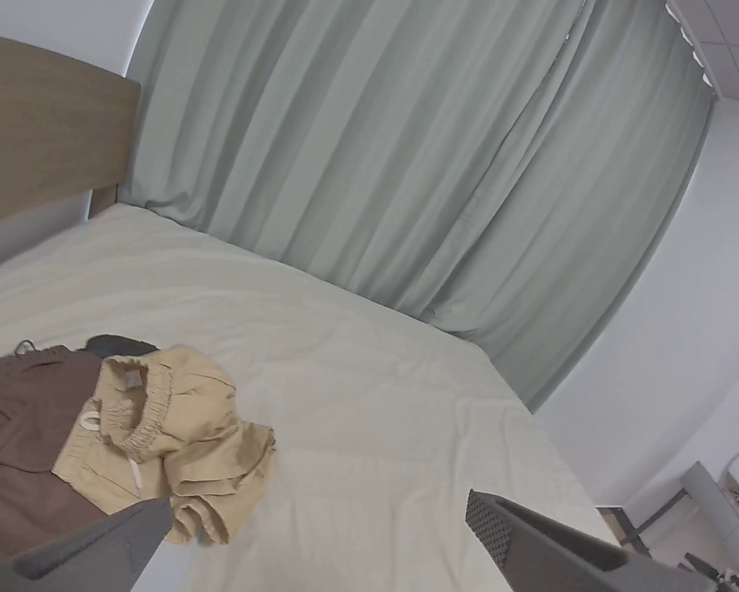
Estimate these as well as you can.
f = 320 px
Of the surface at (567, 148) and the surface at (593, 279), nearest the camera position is the surface at (567, 148).
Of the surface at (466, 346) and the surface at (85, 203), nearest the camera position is the surface at (85, 203).
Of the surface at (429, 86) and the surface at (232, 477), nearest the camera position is the surface at (232, 477).
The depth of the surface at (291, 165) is 1.2 m.
